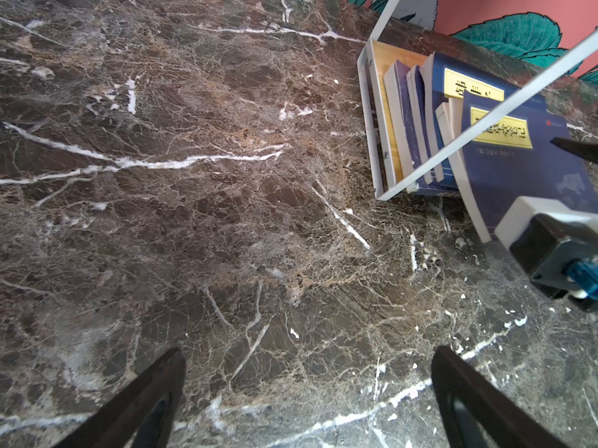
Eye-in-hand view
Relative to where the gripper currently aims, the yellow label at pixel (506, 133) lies 21 cm to the right and 4 cm up.
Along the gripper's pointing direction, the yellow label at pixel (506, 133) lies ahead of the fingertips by 21 cm.
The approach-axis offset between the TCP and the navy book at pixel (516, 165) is 18 cm.
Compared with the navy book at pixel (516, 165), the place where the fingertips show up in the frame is lower.
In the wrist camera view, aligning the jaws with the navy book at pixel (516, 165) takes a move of 21 cm to the right and 2 cm up.
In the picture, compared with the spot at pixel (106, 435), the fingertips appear higher.
